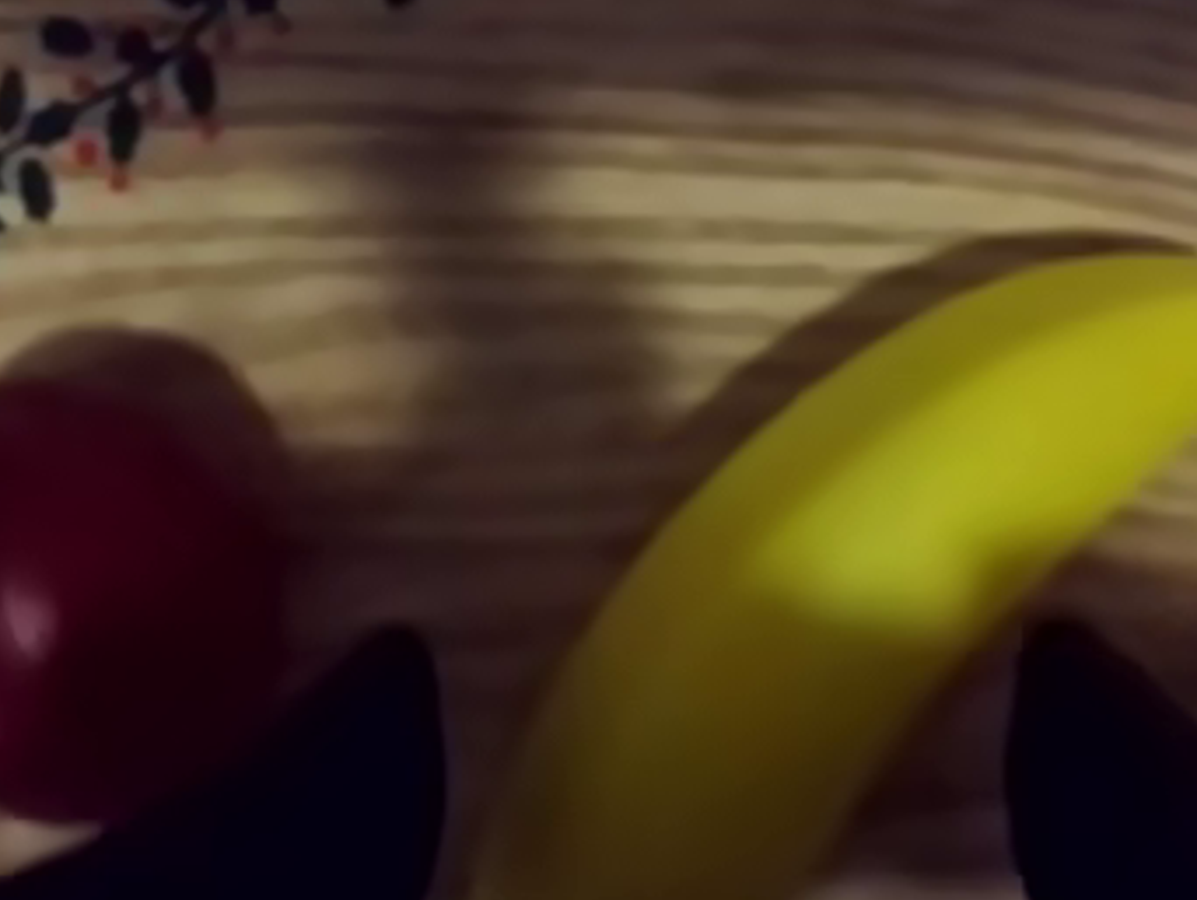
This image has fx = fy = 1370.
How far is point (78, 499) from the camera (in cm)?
11.6
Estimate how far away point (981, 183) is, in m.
0.151
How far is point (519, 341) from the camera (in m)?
0.152
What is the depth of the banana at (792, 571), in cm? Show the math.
Real size ≈ 2.9 cm
Edges: (698, 494), (935, 690)
Apparent size = √((935 - 698)² + (690 - 494)²) = 308 px
Distance from the camera = focal length · real size / apparent size = 1370 · 2.9 / 308 = 12.9 cm
